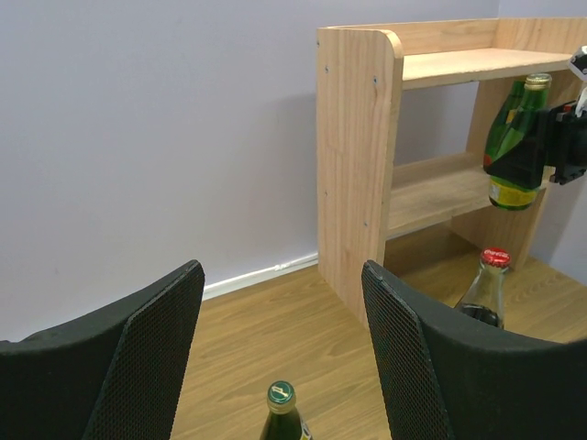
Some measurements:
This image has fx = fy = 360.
Input: Before grasping the red cap at pixel (496, 257), should you move the gripper right? Reply YES or NO.
Output: YES.
Input: The red cap at pixel (496, 257) — how far ahead of the fingertips along the approach axis?
Output: 0.122 m.
